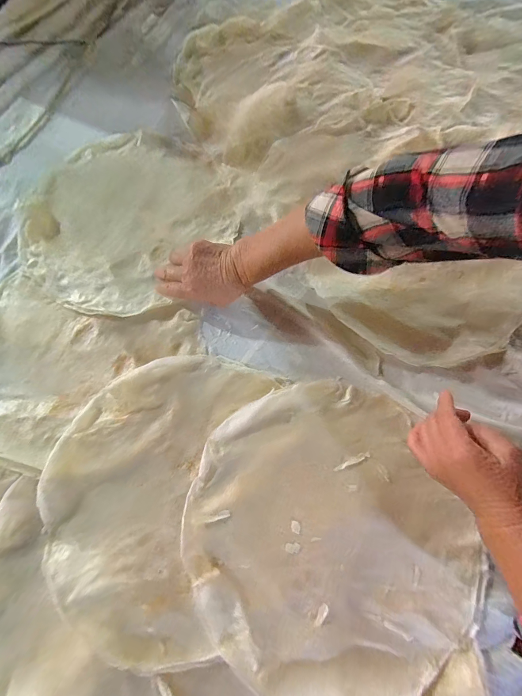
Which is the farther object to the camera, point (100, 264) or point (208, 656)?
point (100, 264)

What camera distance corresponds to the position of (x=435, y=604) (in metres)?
0.327

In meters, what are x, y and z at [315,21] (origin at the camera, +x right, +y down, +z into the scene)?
(0.106, -0.634, 0.618)

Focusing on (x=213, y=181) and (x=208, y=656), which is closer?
(x=208, y=656)

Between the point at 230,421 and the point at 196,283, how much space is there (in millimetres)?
187

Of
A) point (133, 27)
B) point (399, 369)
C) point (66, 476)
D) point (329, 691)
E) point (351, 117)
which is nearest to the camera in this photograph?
point (329, 691)

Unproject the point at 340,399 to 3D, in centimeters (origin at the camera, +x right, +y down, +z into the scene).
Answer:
(10.9, 7.3, 41.0)

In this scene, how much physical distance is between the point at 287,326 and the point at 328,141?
0.336m

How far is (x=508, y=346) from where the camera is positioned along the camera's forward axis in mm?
423

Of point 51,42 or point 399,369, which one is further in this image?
point 51,42

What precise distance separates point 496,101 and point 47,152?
0.789 metres

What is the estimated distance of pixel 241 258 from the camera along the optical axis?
37.8 centimetres

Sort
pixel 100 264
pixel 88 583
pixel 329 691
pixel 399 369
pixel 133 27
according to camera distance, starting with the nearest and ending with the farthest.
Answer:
pixel 329 691 < pixel 88 583 < pixel 399 369 < pixel 100 264 < pixel 133 27

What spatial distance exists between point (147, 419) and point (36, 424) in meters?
0.141

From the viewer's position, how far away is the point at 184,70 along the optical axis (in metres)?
0.595

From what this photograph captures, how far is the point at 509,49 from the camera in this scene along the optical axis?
61.4 cm

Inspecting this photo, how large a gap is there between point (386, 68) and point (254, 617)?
2.903 feet

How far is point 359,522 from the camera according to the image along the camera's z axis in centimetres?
36.1

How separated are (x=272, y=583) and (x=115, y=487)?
0.220 meters

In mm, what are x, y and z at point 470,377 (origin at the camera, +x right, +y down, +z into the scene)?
(294, 44, 420)

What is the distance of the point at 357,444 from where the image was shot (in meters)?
0.393

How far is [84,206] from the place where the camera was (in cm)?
50.5

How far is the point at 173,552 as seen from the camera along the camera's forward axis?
34.4cm
